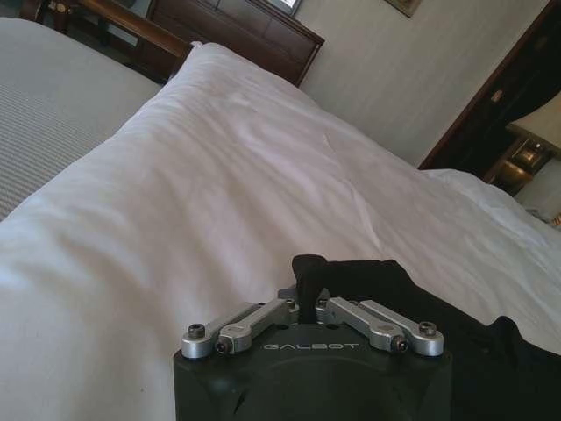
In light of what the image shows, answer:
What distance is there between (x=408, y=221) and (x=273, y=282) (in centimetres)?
38.0

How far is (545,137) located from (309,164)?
2.093 meters

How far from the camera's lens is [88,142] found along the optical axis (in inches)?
23.93

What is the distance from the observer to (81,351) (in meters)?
0.141

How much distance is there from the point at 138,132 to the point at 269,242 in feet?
0.619

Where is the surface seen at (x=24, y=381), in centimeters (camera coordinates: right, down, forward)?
(-9.3, 5.9, 12.3)

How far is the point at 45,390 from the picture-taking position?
0.404 ft

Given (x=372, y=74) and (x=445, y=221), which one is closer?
(x=445, y=221)

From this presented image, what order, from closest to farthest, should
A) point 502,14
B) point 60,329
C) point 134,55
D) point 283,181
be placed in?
1. point 60,329
2. point 283,181
3. point 134,55
4. point 502,14

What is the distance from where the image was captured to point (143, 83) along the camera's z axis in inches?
40.19

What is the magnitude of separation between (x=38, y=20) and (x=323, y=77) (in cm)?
241.1

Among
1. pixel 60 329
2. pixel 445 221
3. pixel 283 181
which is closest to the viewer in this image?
pixel 60 329

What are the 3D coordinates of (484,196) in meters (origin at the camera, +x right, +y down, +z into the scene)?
(0.772, -0.071, 1.317)

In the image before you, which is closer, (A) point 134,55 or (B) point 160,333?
(B) point 160,333

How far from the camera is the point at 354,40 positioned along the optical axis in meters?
2.932

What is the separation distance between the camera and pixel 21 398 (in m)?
0.118

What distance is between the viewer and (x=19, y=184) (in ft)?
1.452

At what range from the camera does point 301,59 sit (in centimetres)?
252.2

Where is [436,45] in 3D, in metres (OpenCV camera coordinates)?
(1.336, -1.485, 2.991)

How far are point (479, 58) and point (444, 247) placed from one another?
3270 millimetres

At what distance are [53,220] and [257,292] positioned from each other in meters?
0.129

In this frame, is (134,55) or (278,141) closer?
(278,141)

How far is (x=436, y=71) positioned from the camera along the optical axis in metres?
3.097
